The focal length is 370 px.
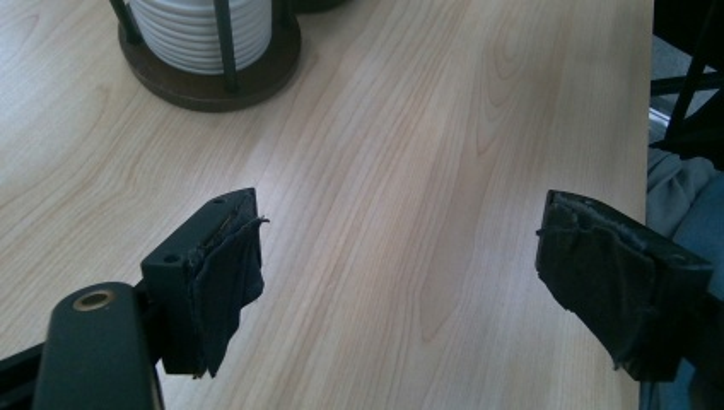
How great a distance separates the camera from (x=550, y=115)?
0.910ft

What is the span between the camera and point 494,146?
0.26 m

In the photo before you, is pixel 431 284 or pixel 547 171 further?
pixel 547 171

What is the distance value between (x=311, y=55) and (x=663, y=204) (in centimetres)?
27.3

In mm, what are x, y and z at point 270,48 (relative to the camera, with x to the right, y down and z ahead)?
(-58, -99, 233)

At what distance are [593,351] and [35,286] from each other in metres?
0.29

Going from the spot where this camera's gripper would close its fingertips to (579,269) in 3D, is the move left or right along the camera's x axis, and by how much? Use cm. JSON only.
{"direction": "right", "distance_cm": 3.9}

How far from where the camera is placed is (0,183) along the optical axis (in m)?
0.18

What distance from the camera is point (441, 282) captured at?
0.21 m

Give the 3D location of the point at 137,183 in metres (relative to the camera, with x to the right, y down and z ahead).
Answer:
(-0.119, -0.011, 0.195)

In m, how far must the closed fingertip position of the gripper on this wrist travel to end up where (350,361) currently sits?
0.10

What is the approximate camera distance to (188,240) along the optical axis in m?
0.07

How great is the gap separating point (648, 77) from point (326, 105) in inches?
11.33

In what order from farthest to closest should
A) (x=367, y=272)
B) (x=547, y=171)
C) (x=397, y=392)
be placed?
(x=547, y=171) > (x=367, y=272) > (x=397, y=392)

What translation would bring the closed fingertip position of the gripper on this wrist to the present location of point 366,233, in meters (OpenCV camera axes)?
(-0.007, 0.014, 0.099)

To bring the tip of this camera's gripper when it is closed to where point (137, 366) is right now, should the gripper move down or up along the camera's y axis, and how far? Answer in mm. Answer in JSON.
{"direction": "down", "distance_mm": 20}

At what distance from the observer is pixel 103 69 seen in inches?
8.55

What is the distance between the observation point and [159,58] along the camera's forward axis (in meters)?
0.21

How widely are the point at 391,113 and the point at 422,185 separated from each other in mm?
55

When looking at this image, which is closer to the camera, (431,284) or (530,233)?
(431,284)

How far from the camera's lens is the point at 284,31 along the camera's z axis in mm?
241

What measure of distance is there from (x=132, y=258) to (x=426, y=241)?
0.15 metres

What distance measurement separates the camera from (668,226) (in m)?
0.26

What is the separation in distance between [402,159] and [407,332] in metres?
0.10

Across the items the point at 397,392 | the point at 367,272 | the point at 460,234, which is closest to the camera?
the point at 397,392

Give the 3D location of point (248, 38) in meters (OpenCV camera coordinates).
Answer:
(-0.063, -0.093, 0.206)
